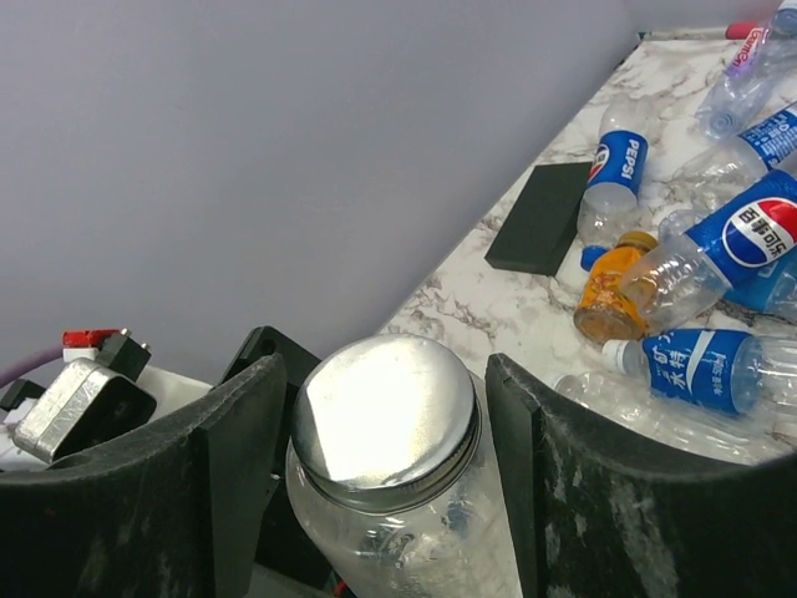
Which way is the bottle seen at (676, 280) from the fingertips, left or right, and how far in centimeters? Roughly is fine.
23 to the right
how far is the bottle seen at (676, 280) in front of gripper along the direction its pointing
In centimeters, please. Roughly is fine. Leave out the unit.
18
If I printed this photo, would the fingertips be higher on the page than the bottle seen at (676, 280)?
no
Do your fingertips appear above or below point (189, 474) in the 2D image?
above
